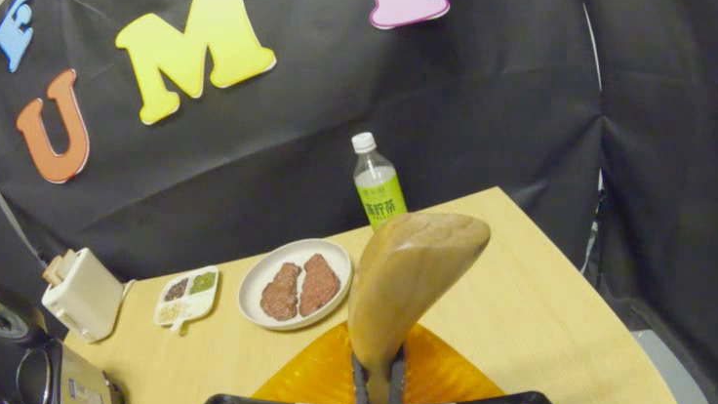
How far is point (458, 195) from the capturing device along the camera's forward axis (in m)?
0.695

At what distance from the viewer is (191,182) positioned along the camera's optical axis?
2.087 ft

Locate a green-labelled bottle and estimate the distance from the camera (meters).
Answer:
(377, 182), 0.418 meters

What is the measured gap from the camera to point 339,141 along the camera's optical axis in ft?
2.034

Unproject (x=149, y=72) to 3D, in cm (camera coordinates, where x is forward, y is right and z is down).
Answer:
(52.4, -47.2, -32.4)

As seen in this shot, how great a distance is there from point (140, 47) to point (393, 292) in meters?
0.777

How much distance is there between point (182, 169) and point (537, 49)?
0.852 metres

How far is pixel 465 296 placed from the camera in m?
0.367

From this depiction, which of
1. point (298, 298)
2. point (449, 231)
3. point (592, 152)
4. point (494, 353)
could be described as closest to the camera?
point (449, 231)

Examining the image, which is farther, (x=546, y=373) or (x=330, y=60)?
(x=330, y=60)

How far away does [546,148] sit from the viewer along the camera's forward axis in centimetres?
64.7

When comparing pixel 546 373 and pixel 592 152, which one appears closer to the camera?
pixel 546 373

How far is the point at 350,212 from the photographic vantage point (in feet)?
2.288

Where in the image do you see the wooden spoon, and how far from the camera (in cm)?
(408, 278), 8.3 cm

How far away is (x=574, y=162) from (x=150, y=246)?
1.147m

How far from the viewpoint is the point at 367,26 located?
1.689ft

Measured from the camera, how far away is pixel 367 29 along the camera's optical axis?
0.518m

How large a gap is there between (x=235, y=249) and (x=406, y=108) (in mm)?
540

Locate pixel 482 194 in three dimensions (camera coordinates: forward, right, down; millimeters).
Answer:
(537, 224, -14)
